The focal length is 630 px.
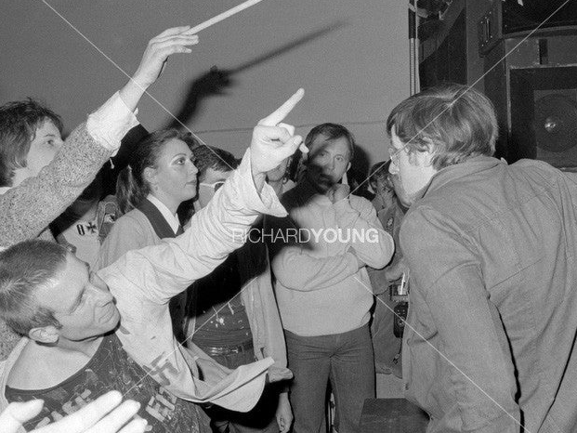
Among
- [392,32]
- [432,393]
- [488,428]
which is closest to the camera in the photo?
[488,428]

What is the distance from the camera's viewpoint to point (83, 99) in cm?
508

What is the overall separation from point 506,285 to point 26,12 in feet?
16.7

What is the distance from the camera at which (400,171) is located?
4.36 feet

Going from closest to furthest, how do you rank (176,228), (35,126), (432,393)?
(432,393) → (35,126) → (176,228)

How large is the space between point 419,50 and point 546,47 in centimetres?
146

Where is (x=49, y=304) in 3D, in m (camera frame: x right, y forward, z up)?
(-0.45, 1.20, -0.17)

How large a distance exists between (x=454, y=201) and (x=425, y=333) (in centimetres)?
27

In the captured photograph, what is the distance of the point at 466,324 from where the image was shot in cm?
104

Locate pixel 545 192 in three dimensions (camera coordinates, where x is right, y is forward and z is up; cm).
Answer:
(50, 121, 5)

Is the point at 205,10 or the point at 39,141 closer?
the point at 39,141

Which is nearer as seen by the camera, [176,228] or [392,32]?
[176,228]

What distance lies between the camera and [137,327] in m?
1.34

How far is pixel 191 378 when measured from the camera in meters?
1.39

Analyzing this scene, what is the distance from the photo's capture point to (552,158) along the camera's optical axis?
7.75 ft

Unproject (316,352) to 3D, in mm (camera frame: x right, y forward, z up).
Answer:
(102, 2280, -498)

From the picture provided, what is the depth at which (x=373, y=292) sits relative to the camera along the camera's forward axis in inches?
96.1

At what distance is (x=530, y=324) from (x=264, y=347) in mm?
1128

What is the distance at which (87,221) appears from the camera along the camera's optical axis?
286 cm

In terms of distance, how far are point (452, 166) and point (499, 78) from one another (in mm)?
1368

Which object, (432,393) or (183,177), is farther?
(183,177)

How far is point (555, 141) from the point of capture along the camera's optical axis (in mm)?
2376

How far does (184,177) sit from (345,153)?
71 cm
